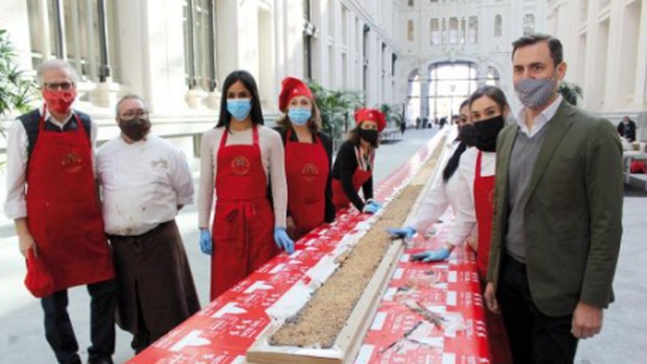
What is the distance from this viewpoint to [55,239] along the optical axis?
2.43 metres

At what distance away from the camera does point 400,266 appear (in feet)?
7.68

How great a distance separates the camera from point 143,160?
2600 mm

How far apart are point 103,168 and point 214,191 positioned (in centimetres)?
57

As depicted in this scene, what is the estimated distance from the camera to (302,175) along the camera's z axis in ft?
10.3

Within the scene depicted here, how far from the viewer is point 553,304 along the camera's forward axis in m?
1.73

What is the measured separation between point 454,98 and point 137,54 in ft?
121

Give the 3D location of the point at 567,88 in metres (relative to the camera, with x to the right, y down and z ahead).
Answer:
(8.95, -3.42, 18.56)

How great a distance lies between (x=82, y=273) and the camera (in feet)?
8.19

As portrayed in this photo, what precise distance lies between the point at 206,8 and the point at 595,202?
10.5 meters

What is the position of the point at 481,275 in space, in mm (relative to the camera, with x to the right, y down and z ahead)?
(722, 428, 2311)

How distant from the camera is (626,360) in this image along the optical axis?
121 inches

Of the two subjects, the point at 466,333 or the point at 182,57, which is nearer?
the point at 466,333

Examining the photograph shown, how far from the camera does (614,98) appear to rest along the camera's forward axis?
55.2 ft

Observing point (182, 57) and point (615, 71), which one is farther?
point (615, 71)

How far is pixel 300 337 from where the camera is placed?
149 cm

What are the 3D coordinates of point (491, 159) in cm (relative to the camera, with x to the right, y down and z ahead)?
(77, -10, 233)

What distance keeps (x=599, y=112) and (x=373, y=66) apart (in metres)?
14.1

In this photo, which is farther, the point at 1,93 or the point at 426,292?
the point at 1,93

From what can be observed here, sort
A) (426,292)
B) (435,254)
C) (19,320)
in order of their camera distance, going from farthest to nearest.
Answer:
(19,320), (435,254), (426,292)

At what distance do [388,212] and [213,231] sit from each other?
4.27 feet

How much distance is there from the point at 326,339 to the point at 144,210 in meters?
1.46

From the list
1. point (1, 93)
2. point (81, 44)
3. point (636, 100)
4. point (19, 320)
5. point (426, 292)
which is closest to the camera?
point (426, 292)
